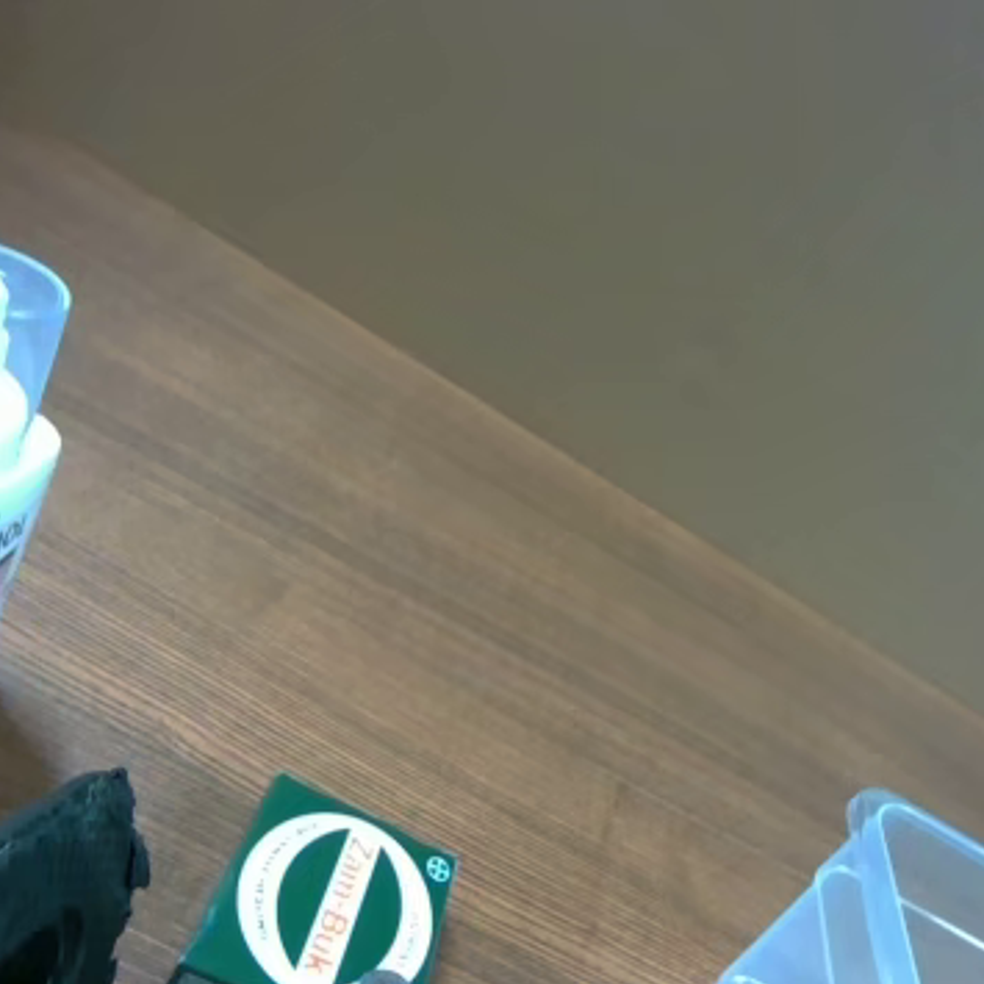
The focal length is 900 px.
Which side of the frame, right or left, is free of the green box near (325,916)?
Answer: right
Which direction, right or left, would you tug the green box near (325,916) to get it nearer the middle of the image?
Answer: right
If you ran np.fliplr on the photo, which side would the container near (896,927) appear on, right or left?
Answer: left
